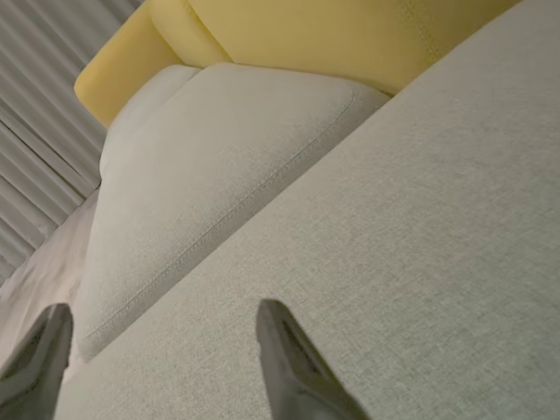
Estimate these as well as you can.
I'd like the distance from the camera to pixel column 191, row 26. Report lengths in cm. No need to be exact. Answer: About 159 centimeters.
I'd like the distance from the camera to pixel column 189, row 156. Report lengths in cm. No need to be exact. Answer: About 76 centimeters.
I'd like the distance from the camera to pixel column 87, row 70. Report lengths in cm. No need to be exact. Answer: About 267 centimeters.
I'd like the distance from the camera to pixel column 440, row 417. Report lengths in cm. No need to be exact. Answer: About 19 centimeters.
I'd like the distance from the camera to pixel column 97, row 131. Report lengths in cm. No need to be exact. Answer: About 346 centimeters.
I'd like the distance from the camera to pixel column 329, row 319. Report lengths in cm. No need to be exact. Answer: About 26 centimeters.
